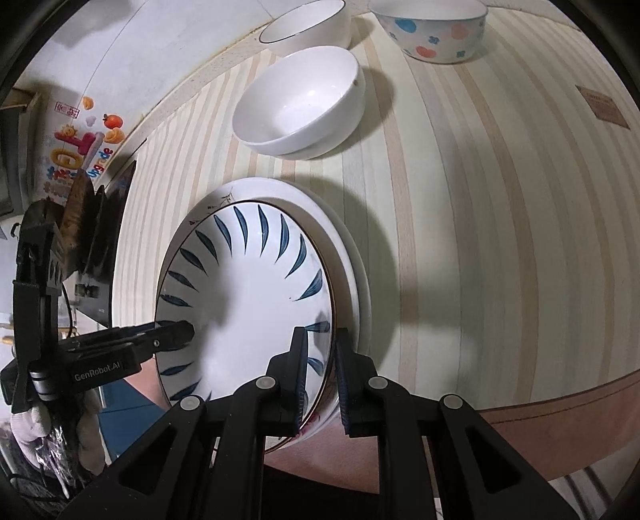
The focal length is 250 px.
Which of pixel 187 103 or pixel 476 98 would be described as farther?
pixel 187 103

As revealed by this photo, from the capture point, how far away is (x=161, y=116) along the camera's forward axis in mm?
379

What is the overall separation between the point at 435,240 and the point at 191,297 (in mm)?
187

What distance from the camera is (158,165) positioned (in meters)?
0.349

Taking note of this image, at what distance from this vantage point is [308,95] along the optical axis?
204 mm

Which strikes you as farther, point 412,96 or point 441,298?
point 412,96

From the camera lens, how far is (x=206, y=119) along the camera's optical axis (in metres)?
0.296

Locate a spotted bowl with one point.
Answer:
[435,29]

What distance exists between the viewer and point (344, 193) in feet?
0.585

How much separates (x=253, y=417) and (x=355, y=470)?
145mm

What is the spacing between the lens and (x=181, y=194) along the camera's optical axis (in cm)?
28.5

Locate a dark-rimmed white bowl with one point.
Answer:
[305, 26]

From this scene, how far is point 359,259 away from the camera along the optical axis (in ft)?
0.430

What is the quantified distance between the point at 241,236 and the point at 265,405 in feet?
0.403

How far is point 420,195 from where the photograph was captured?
15.3 cm

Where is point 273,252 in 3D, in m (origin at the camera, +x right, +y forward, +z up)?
(-0.029, 0.156, 0.012)

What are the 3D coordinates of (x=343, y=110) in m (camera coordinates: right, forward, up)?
(0.016, 0.135, 0.105)

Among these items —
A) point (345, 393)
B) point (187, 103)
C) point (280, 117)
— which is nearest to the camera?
point (345, 393)

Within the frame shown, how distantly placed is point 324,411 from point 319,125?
175mm

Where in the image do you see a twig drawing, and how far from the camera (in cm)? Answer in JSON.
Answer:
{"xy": [227, 199], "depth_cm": 16.7}
